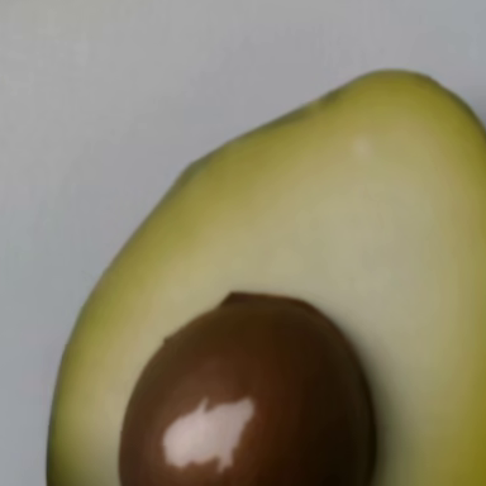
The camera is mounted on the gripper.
The avocado at (303, 360) is the target. How far do I shift sideways and vertically to align? Answer in a sentence.

The horizontal and vertical correction to target the avocado at (303, 360) is 1.0 centimetres right and 2.6 centimetres up.

